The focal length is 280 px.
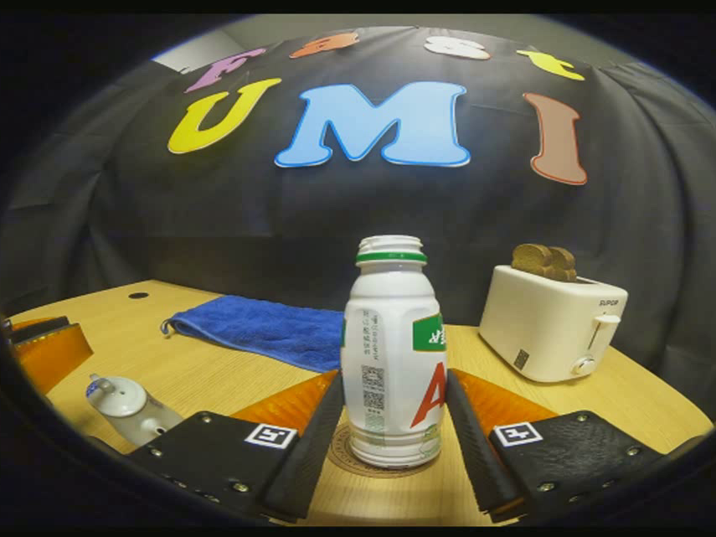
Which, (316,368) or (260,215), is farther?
(260,215)

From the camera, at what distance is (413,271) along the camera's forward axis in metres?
0.133

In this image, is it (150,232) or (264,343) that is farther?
(150,232)

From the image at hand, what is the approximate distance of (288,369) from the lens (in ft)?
0.949

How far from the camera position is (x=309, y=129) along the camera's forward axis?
0.508 metres

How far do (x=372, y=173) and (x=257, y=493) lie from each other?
0.534m

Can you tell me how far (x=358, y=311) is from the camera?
12.9 centimetres

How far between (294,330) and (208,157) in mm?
553

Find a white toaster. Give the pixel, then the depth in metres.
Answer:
(552, 330), 0.238 metres

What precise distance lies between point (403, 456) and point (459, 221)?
0.456 metres

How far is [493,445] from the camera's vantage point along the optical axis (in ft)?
0.205

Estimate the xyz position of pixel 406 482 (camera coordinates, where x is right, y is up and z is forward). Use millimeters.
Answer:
(30, -154, 122)

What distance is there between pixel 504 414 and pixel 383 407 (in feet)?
0.191

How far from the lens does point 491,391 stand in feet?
0.338

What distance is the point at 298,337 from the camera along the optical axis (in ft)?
1.175

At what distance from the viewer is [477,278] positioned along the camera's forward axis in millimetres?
487

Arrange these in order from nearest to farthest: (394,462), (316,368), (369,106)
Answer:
(394,462)
(316,368)
(369,106)

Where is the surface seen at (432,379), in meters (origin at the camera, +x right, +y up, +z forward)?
(0.036, -0.060, 0.120)

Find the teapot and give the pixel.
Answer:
(130, 405)

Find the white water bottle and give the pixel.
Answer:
(392,364)

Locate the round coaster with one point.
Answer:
(342, 462)
